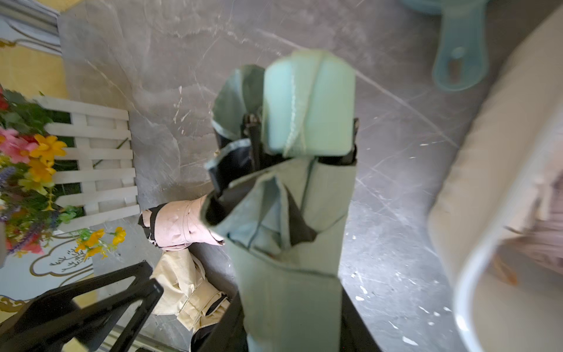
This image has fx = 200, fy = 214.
which farther the surface at (513, 22) vs the surface at (166, 153) = the surface at (166, 153)
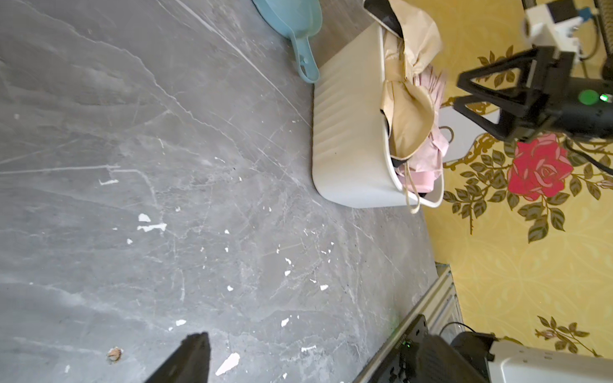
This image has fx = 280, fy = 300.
which farther the surface at (209, 295) vs the surface at (345, 7) = the surface at (345, 7)
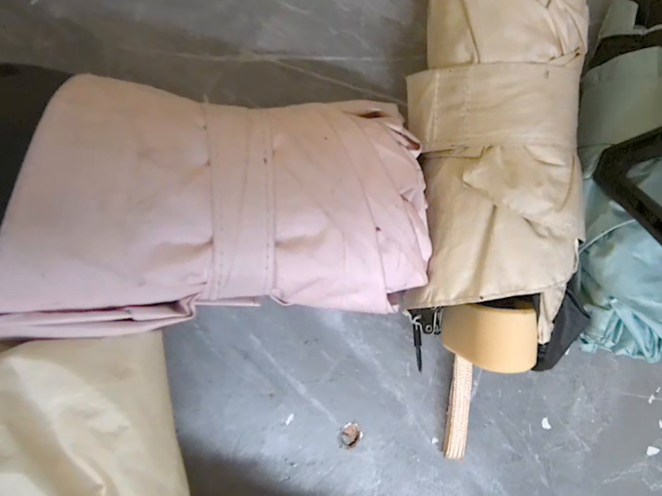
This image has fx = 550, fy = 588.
which farther the surface at (177, 291) vs the surface at (162, 62) = the surface at (162, 62)
